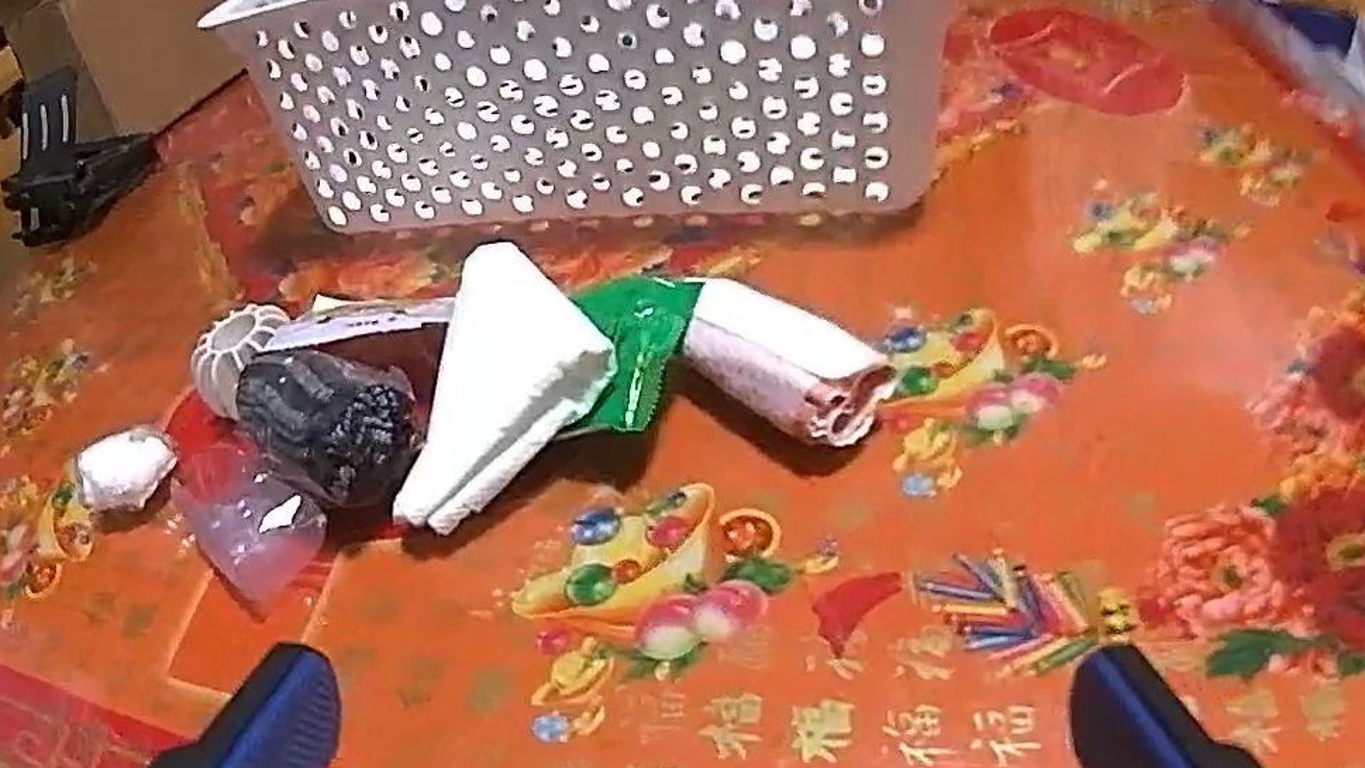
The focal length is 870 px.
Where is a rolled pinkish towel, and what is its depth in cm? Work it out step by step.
Position in the image: (786, 361)
Opposite edges: (689, 321), (876, 410)
Apparent size = √((876 - 689)² + (410 - 321)²) = 207 px
Real size ≈ 6.2 cm
Distance from the camera = focal length × real size / apparent size = 870 × 6.2 / 207 = 26.1 cm
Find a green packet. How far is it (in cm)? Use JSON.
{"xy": [645, 347], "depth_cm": 25.0}
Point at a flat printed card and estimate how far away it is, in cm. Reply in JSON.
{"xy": [371, 319], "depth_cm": 26.9}
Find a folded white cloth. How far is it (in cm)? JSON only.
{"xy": [512, 410], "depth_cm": 23.1}
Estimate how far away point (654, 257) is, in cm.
33.4
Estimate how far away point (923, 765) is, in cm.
17.8
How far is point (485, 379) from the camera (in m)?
0.24
